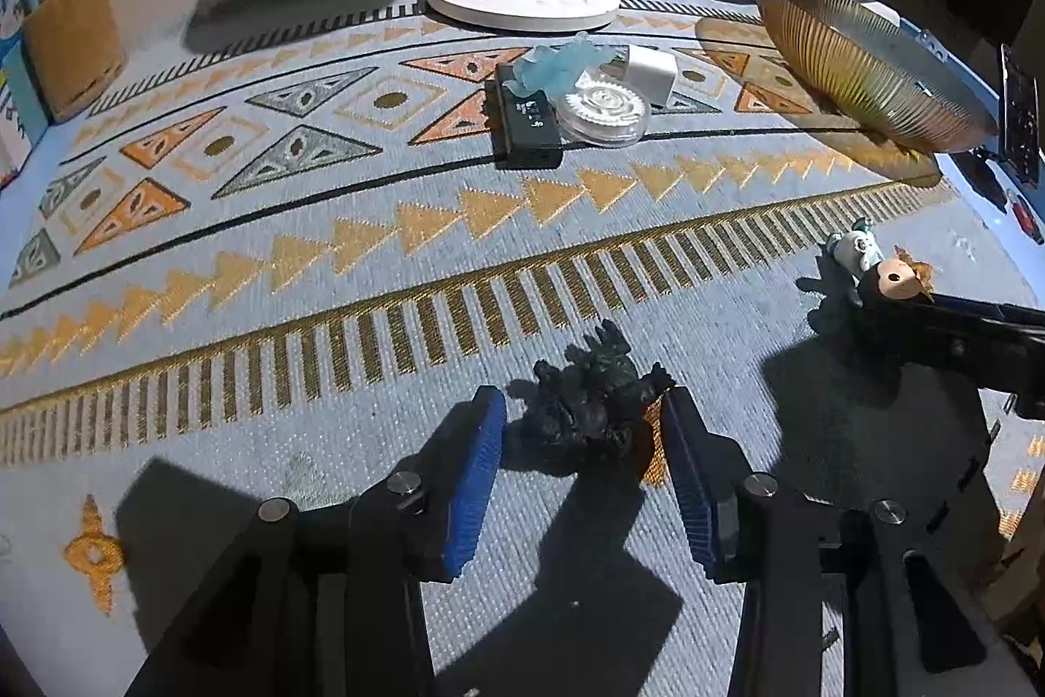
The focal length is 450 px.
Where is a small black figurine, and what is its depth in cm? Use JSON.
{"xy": [585, 413], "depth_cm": 12.0}
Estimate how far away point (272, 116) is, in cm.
18.6
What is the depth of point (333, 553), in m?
0.062
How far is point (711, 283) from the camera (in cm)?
16.9
